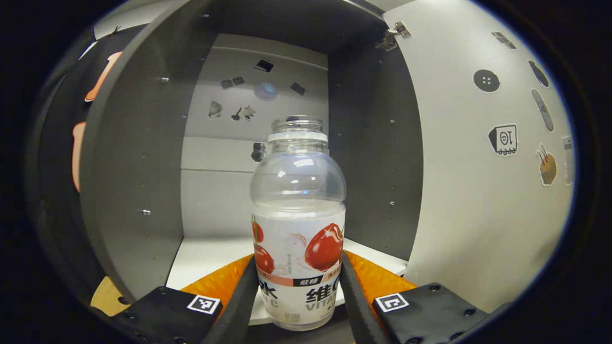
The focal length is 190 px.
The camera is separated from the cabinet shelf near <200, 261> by 23.1 cm.
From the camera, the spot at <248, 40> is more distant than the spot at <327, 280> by 28.8 cm.
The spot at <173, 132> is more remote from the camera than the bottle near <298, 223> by 15.3 cm.
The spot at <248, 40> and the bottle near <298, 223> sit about 57.0 cm from each other.
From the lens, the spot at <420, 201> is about 24.0 cm away.
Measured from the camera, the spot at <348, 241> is 37.2 cm away.
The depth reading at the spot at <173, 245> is 22.2 cm.
